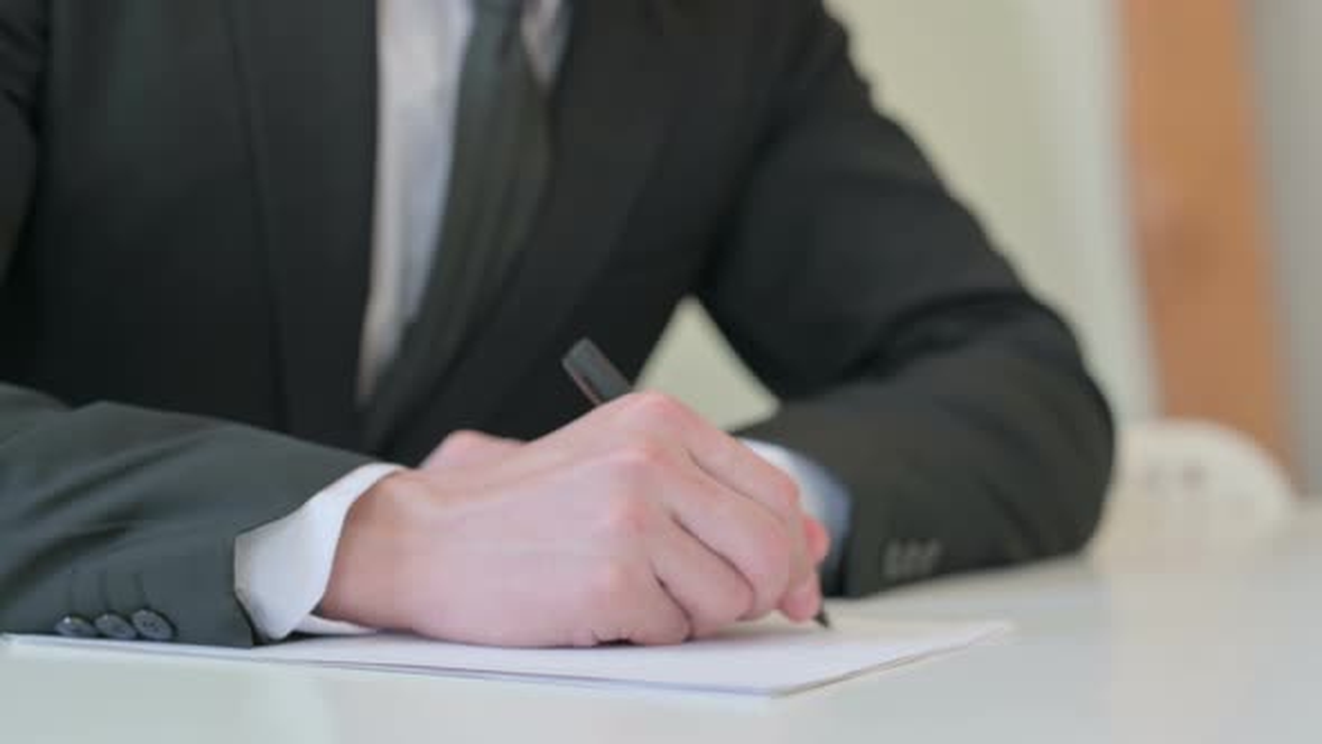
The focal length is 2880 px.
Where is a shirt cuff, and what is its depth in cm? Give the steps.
Pixel: (299, 561)
Edge pixels: (256, 628), (370, 465)
Span in pixels = √((370 − 256)² + (628 − 465)²) = 199 px
Actual span ≈ 6.5 cm
Distance from the camera = focal length × actual span / span in pixels = 2880 × 6.5 / 199 = 94.1 cm
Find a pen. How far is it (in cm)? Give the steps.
Pixel: (610, 391)
Edge pixels: (572, 348), (830, 626)
Span in pixels = √((830 − 572)² + (626 − 348)²) = 379 px
Actual span ≈ 13.2 cm
Distance from the camera = focal length × actual span / span in pixels = 2880 × 13.2 / 379 = 100.3 cm
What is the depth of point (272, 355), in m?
1.25
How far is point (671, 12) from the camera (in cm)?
143.3
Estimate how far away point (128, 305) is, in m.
1.22
